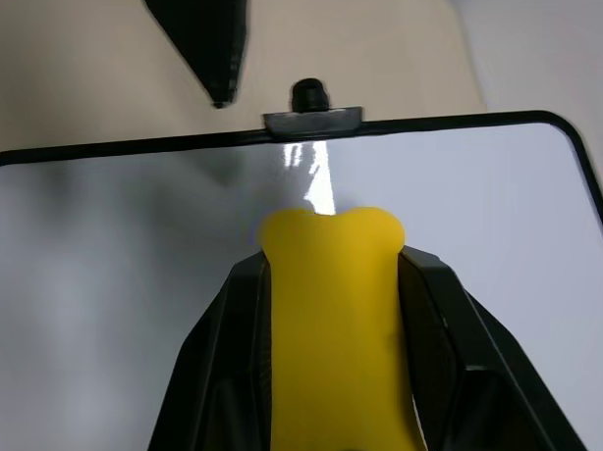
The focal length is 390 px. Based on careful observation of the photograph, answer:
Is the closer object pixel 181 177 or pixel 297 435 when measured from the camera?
pixel 297 435

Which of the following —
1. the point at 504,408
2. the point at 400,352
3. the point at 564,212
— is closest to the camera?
the point at 504,408

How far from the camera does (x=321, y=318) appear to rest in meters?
0.086

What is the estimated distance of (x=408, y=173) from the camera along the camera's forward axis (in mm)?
122

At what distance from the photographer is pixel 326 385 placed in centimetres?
8.0

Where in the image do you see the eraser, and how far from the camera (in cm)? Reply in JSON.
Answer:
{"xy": [335, 323], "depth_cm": 8.6}

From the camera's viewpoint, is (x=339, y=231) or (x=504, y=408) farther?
(x=339, y=231)

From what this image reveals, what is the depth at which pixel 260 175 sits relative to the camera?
11.8cm

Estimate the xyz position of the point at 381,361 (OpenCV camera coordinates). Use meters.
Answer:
(0.017, 0.029, 0.084)

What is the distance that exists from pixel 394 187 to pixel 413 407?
0.211 ft

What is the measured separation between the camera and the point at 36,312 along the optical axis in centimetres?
9.9

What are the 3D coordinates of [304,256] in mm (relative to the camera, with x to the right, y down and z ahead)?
(1, 7, 93)

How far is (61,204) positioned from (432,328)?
0.101 metres

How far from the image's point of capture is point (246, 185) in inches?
4.56

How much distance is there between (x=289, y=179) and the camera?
4.66 inches

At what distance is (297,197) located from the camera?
117 millimetres

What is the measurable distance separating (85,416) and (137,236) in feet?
0.154

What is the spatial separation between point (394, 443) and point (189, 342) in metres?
0.046
